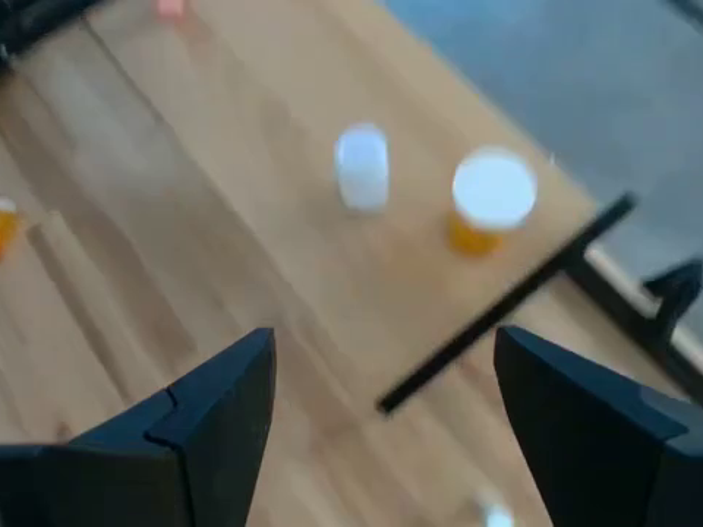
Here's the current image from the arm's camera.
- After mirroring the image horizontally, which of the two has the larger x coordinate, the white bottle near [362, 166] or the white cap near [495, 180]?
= the white bottle
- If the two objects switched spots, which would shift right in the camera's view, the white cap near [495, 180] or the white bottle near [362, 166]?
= the white bottle
